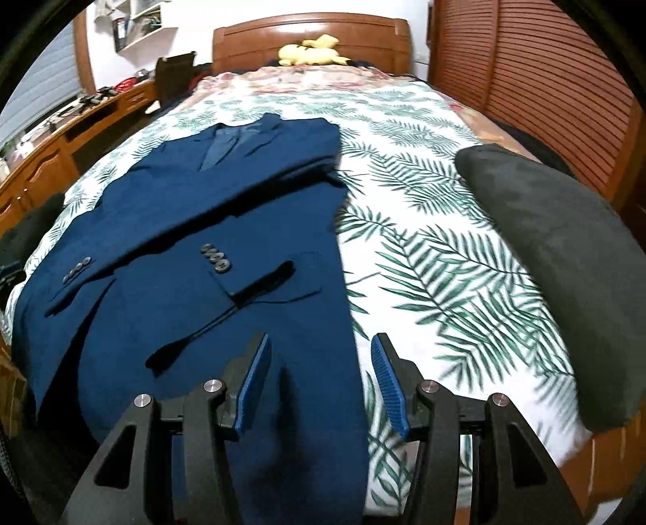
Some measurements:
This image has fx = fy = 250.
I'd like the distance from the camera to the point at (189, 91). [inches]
42 in

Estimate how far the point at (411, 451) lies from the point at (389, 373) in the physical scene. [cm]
8 cm

